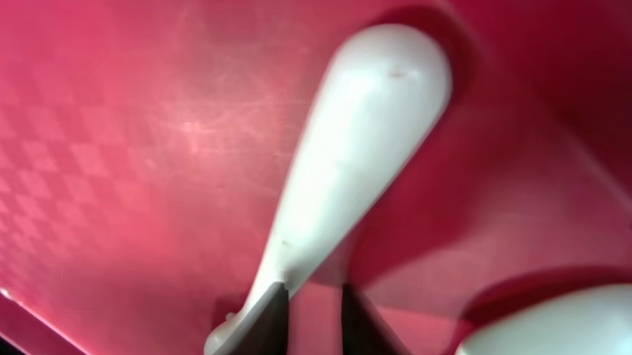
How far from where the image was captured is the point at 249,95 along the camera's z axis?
78 millimetres

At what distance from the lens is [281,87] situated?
0.244ft

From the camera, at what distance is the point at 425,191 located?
0.07m

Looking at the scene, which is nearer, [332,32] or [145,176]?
[332,32]

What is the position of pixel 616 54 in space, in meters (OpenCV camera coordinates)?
(0.047, -0.020, 0.053)

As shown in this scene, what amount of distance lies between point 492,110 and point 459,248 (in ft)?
0.11

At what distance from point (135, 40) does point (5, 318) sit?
227 millimetres

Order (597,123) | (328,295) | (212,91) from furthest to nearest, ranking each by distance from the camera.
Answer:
(328,295), (212,91), (597,123)

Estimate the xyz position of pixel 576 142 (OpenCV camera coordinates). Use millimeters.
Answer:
(47, -6, 60)

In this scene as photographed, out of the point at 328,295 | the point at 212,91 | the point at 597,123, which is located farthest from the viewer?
the point at 328,295

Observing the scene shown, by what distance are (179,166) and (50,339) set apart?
7.83 inches

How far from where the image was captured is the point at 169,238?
11.8 centimetres

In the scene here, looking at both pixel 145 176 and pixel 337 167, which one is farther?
pixel 145 176

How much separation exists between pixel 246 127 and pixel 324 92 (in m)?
0.03

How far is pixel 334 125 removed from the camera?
6.6 cm

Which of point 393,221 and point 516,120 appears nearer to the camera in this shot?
point 516,120

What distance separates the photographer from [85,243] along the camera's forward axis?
0.14 metres

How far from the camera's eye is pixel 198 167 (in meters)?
0.10

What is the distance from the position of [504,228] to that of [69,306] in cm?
22.0

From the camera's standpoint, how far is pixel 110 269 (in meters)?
0.15

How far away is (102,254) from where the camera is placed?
0.14 m

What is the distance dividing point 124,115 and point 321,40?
2.52 inches

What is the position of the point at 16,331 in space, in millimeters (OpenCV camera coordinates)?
(-184, 95, 204)
